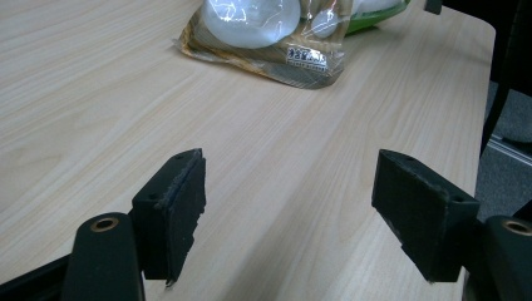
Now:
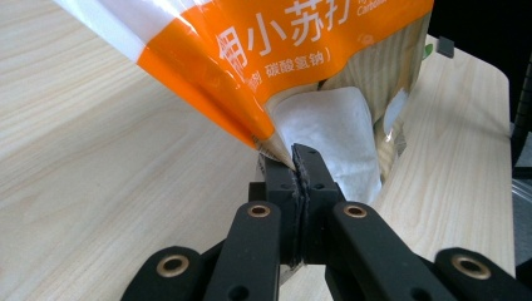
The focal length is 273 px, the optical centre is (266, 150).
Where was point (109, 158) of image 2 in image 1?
[134, 89]
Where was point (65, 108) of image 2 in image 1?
[99, 57]
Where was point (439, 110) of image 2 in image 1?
[421, 55]
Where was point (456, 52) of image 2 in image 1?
[443, 9]
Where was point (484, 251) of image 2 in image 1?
[451, 156]
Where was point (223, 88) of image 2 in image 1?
out of view
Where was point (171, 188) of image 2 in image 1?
[182, 109]
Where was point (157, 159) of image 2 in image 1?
[171, 90]
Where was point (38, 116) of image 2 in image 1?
[79, 62]
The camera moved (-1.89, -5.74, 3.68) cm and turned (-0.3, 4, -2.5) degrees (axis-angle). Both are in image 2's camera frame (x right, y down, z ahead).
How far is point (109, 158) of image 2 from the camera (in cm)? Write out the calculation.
Same point in image 1: (134, 89)
Lens distortion: small
Corrected for the turn = (134, 89) rotated by (0.3, -4, 2.5) degrees = (112, 79)
Shift in y = 79 − 158 = -79 px
Pixels from centre = 79 − 150 = -71 px
Depth = (focal length × move down − pixels from centre × move ahead) ÷ shift = (273 × (-5.74) − (-71) × 3.68) ÷ (-79) = (-1567.02 − (-261.28)) ÷ (-79) = -1305.74 ÷ (-79) = 16.5 cm
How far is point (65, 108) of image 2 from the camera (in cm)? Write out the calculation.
Same point in image 1: (99, 57)
Lens distortion: small
Corrected for the turn = (99, 57) rotated by (0.3, -4, 2.5) degrees = (76, 43)
Shift in y = 43 − 108 = -65 px
Pixels from centre = 43 − 150 = -107 px
Depth = (focal length × move down − pixels from centre × move ahead) ÷ shift = (273 × (-5.74) − (-107) × 3.68) ÷ (-65) = (-1567.02 − (-393.76)) ÷ (-65) = -1173.26 ÷ (-65) = 18.1 cm
